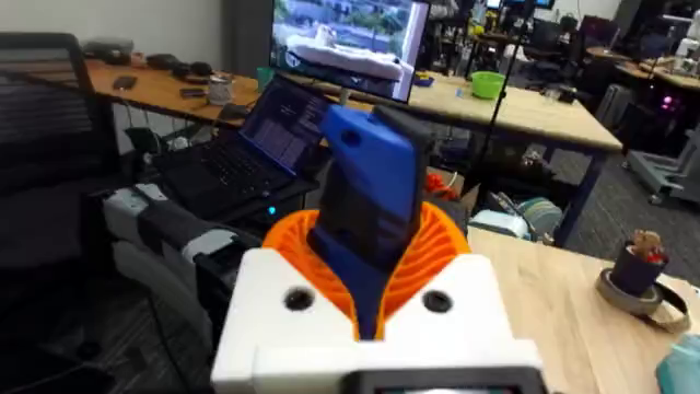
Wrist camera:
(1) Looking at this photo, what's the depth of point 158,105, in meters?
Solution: 1.439m.
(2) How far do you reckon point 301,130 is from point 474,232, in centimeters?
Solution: 45.3cm.
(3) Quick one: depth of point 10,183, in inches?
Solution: 52.5in.
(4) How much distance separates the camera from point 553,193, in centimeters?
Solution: 192.4cm.
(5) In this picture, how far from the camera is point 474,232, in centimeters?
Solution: 84.9cm.
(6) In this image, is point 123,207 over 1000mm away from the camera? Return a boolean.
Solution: False
